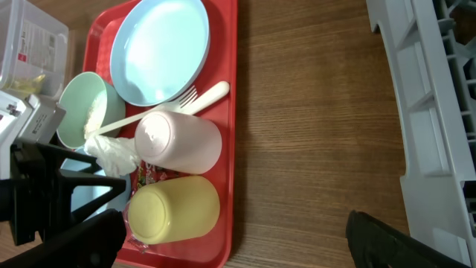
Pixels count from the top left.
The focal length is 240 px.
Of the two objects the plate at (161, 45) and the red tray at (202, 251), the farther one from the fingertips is the plate.
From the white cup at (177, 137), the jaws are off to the right as seen in the photo.
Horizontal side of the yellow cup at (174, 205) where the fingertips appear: right
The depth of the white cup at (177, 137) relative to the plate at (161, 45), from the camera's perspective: closer.
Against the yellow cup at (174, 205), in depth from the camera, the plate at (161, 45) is farther.
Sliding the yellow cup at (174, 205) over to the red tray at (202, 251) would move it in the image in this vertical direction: down.
